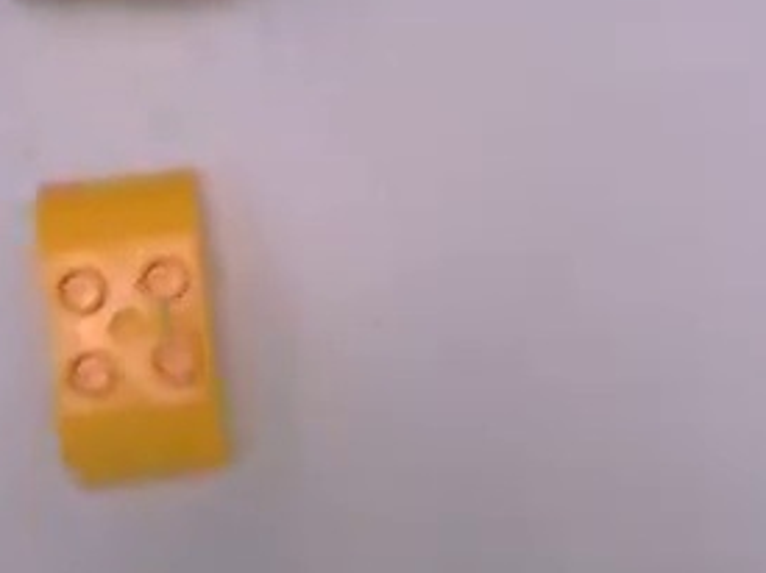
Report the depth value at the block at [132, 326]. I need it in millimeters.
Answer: approximately 210 millimeters
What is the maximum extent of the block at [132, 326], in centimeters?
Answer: approximately 5.9 centimeters
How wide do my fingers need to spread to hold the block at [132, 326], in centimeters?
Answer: approximately 3.2 centimeters
